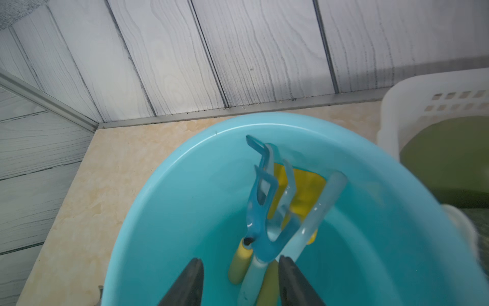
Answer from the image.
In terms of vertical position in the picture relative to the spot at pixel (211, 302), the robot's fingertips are further up.
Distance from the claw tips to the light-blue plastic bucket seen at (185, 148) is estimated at 0.095 m.
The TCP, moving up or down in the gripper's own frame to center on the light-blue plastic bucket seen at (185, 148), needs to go 0.032 m up.
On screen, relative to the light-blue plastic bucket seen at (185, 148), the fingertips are lower.
